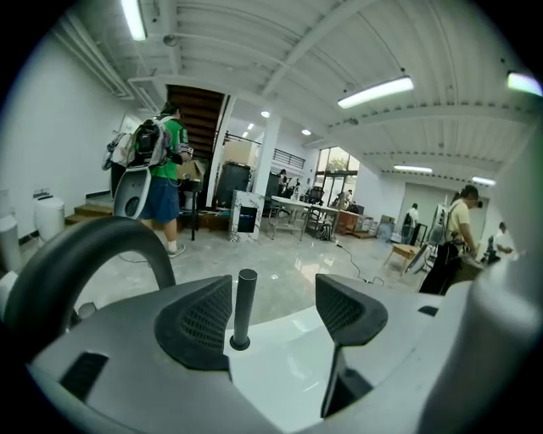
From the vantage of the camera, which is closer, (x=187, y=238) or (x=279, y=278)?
(x=279, y=278)

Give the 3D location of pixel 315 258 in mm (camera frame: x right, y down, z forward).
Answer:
(659, 707, 2005)

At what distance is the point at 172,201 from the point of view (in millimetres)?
1077

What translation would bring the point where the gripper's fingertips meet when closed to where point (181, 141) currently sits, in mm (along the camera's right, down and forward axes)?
(-849, -734, 804)

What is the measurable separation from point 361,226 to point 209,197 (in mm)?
5610

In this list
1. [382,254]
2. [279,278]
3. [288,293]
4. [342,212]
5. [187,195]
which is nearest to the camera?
[288,293]

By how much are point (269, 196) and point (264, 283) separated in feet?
6.748

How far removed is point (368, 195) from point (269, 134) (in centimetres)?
504.1

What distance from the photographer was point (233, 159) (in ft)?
11.671

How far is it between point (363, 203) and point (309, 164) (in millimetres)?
3159

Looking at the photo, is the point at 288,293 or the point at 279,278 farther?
the point at 279,278

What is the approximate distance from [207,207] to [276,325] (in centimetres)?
253.2

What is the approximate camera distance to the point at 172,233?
3.984ft

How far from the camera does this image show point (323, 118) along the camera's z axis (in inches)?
101.71

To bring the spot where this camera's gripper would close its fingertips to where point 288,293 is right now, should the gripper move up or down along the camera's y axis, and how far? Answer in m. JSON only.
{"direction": "down", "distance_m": 0.710}

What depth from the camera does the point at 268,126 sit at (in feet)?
7.358

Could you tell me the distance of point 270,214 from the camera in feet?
8.973

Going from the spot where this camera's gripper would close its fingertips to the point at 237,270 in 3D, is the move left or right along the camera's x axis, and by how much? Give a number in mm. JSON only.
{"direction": "left", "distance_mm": 424}

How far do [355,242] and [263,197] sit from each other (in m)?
3.150

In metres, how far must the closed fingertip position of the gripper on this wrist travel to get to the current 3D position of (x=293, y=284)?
1.391

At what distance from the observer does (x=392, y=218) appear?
4.208 metres

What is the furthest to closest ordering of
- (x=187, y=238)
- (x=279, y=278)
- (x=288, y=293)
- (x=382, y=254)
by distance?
(x=382, y=254) > (x=187, y=238) > (x=279, y=278) > (x=288, y=293)

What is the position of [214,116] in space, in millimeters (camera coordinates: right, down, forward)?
(-1444, -2371, 2429)

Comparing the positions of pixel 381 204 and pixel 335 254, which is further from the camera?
pixel 381 204

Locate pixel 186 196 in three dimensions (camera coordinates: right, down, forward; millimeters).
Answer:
(-1656, -373, 2104)

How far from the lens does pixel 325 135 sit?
294.2 cm

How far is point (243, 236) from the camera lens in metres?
2.092
